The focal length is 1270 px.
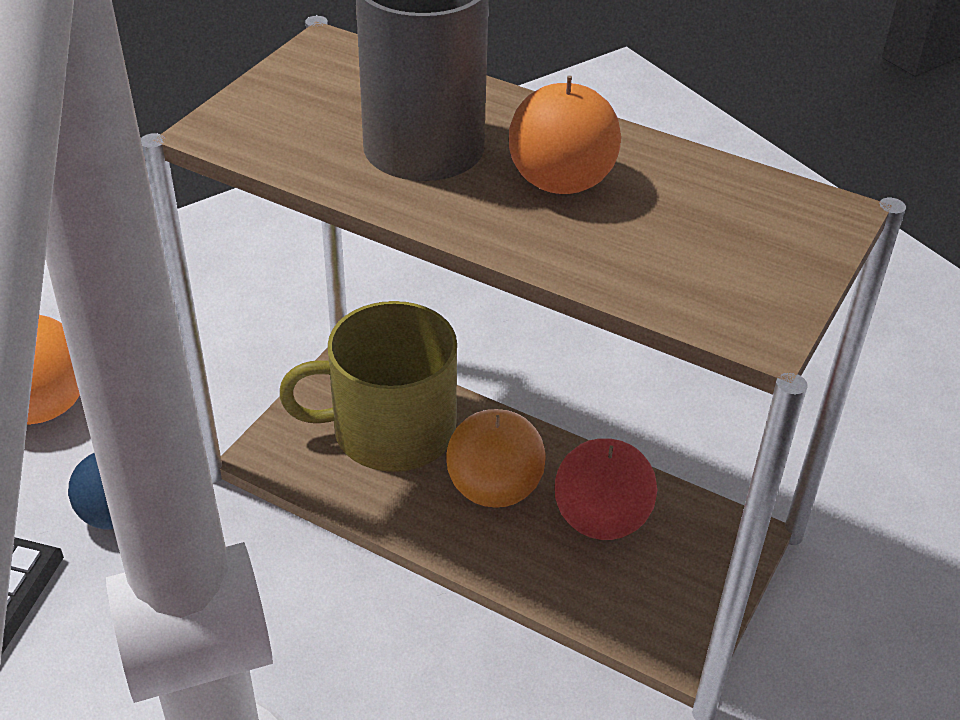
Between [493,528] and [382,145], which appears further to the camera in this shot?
[493,528]

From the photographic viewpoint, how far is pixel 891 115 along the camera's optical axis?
9.956ft

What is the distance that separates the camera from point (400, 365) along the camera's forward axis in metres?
0.965

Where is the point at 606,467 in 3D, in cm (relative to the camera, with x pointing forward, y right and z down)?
(84.0, 8.3, 7.1)

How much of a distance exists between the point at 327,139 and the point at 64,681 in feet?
1.239

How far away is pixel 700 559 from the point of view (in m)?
0.866

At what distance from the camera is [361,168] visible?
71.2 centimetres

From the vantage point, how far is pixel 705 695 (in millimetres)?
768

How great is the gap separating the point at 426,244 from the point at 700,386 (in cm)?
40.4

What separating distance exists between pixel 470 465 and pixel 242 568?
26.2 cm

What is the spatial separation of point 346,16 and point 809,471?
2.725m

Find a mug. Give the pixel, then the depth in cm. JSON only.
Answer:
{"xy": [386, 359], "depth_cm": 96.0}

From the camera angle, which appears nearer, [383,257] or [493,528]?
[493,528]

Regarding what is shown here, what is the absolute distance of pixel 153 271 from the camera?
1.778 feet

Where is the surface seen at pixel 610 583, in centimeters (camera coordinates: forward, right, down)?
(85.0, 8.7, 14.9)

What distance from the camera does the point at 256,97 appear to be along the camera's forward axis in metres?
0.762

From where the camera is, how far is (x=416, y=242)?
0.666 m

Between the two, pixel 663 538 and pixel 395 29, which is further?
pixel 663 538
